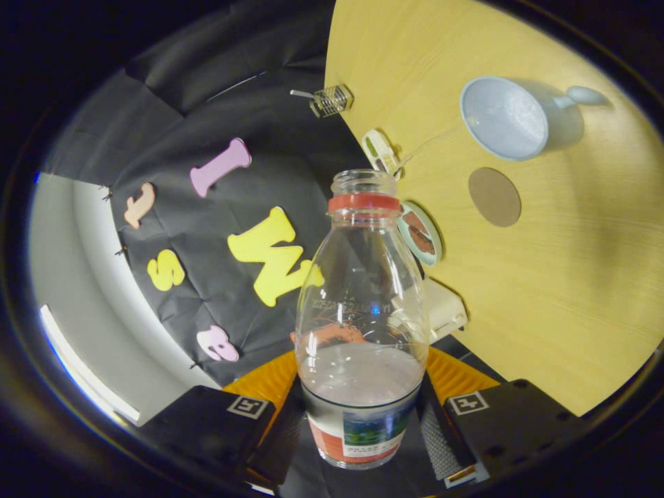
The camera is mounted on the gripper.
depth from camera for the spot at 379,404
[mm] 68 millimeters
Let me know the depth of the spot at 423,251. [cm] 57.7 centimeters
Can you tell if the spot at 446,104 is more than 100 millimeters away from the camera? Yes
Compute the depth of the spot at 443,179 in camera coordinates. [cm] 32.5 centimeters
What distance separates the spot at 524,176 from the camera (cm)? 15.6 centimeters
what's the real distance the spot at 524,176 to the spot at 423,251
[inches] 17.1 inches
